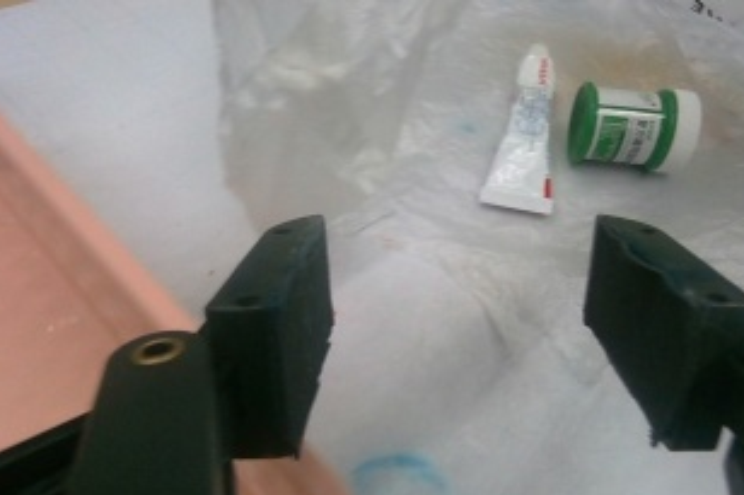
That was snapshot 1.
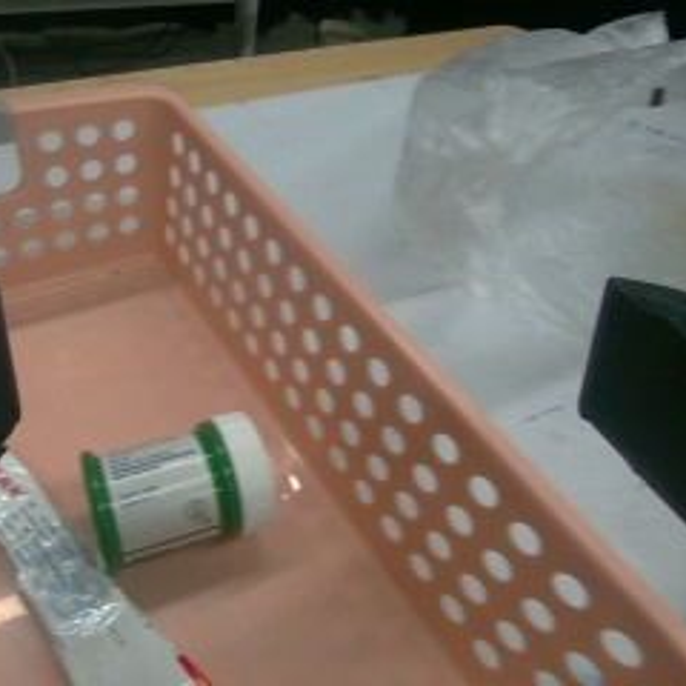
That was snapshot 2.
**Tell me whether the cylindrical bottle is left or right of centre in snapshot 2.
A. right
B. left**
B.

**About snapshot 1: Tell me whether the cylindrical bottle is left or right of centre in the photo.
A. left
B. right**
B.

